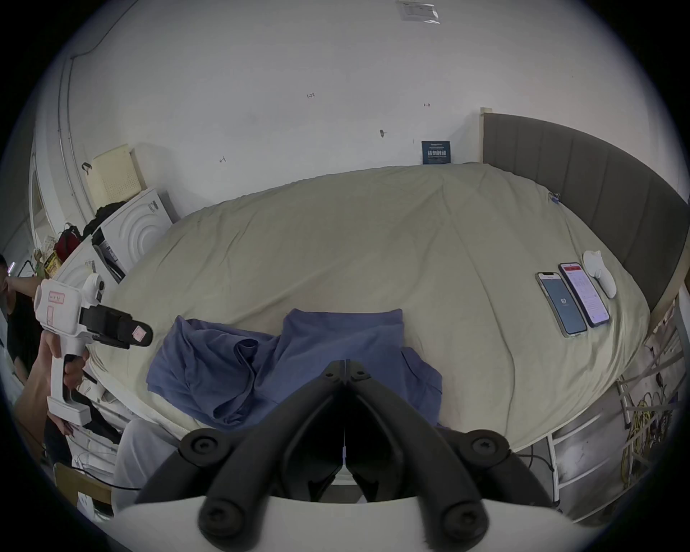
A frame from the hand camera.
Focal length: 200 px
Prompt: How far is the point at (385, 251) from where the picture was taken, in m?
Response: 0.403m

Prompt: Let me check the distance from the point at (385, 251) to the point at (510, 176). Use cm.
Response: 74.3cm

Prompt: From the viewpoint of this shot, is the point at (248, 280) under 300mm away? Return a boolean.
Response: False

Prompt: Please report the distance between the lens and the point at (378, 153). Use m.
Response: 1.009m

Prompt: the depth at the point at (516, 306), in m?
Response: 0.252m

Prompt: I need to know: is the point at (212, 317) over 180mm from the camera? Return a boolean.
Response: True

